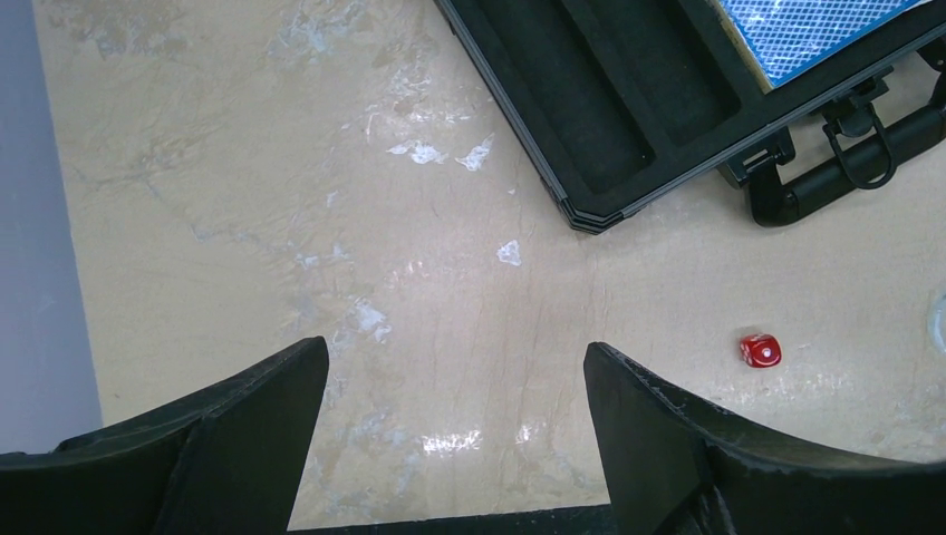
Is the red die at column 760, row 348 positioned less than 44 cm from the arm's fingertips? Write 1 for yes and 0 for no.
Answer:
1
